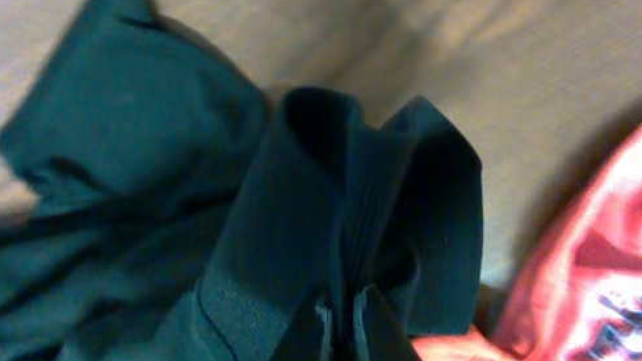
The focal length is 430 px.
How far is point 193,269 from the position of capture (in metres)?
0.288

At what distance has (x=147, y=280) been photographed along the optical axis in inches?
11.56

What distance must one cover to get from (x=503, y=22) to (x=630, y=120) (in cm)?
10.1

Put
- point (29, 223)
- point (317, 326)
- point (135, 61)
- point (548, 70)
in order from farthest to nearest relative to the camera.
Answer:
point (29, 223) > point (135, 61) > point (548, 70) > point (317, 326)

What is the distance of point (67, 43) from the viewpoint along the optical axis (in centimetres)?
29.3

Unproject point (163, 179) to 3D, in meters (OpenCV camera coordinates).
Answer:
(-0.108, -0.001, 0.299)

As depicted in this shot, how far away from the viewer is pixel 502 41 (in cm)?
25.9

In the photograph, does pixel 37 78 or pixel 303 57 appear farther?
pixel 37 78

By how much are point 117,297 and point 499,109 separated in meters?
0.282

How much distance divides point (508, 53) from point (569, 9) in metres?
0.045

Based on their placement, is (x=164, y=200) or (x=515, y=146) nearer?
(x=515, y=146)

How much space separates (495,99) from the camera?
26.5 cm

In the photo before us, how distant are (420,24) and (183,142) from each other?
0.177 m

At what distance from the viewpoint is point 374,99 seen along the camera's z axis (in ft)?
0.902

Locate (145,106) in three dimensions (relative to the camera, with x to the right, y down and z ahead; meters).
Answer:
(-0.120, -0.051, 0.294)

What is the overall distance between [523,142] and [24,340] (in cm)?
36.3

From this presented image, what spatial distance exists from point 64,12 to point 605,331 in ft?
1.377

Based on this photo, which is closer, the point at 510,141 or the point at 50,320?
the point at 510,141

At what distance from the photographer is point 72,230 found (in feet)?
1.003

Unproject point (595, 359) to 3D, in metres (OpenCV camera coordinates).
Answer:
(0.174, 0.113, 0.267)

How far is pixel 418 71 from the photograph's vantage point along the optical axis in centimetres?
26.9

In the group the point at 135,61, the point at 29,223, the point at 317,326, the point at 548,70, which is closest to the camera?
the point at 317,326

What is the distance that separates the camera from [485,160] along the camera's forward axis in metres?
0.271
